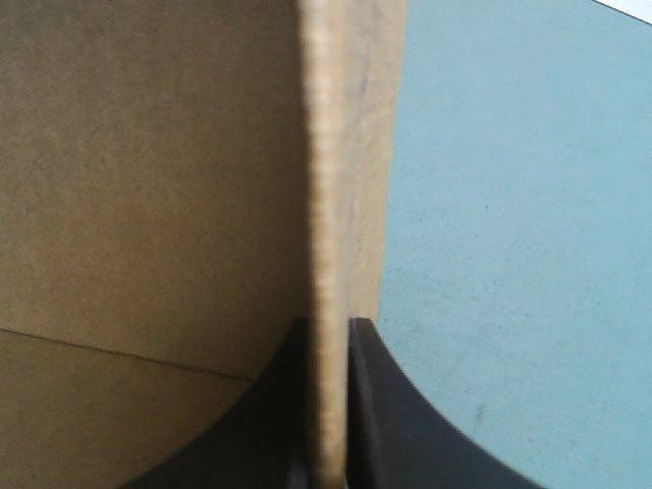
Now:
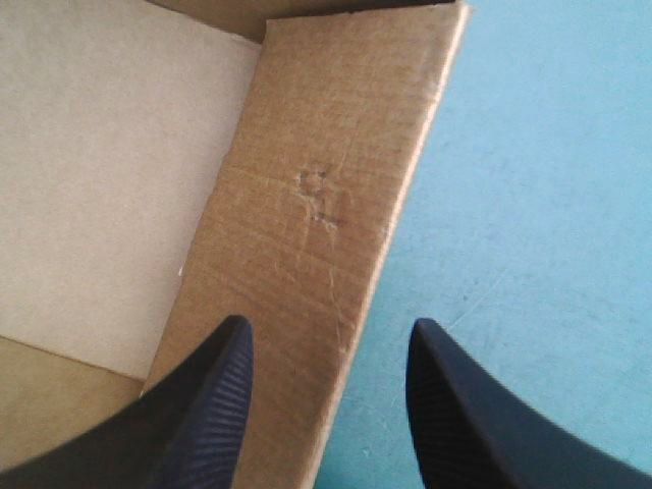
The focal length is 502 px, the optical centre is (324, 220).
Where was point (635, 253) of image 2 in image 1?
[480, 255]
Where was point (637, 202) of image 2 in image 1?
[477, 220]
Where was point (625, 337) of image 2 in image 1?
[479, 314]
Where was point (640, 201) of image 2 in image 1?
[479, 220]
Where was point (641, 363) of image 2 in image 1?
[493, 332]
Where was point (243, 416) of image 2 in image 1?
on the gripper
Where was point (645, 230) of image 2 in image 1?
[485, 239]
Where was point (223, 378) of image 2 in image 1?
on the gripper
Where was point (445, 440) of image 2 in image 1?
on the gripper
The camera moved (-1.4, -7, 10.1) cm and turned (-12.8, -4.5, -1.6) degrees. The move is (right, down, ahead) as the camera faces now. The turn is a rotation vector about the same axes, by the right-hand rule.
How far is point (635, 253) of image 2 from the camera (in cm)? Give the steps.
Match in image 1: (480, 255)
Lens distortion: small
Without the rotation = (480, 255) rotated by (12.8, 4.5, 1.6) degrees = (527, 147)
Disparity in x = 527 - 635 = -108 px
Pixels from centre = 527 - 324 = 203 px
Depth = (focal length * move right - pixels from centre * move ahead) / disparity = (502 * (-1.4) - 203 * 10.1) / (-108) = (-702.8 - 2050.3) / (-108) = -2753.1 / (-108) = 25.5 cm
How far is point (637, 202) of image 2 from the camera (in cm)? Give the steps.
Match in image 1: (477, 220)
Lens distortion: small
Without the rotation = (477, 220) rotated by (12.8, 4.5, 1.6) degrees = (527, 109)
Disparity in x = 527 - 637 = -110 px
Pixels from centre = 527 - 324 = 203 px
Depth = (focal length * move right - pixels from centre * move ahead) / disparity = (502 * (-1.4) - 203 * 10.1) / (-110) = (-702.8 - 2050.3) / (-110) = -2753.1 / (-110) = 25.0 cm
